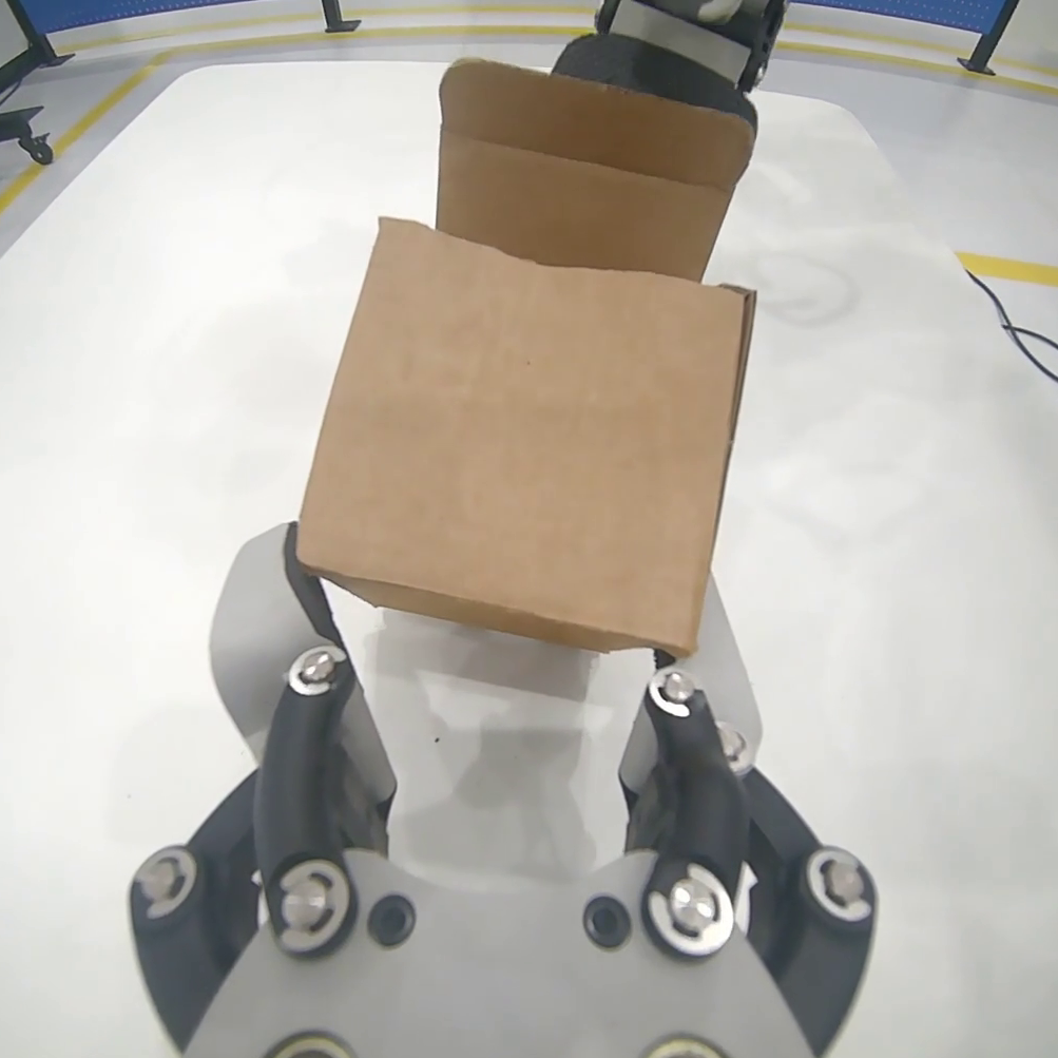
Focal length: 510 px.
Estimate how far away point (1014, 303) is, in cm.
119.2
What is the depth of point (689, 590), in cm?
8.9
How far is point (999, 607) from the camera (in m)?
0.184
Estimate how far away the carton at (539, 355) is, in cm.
10.2
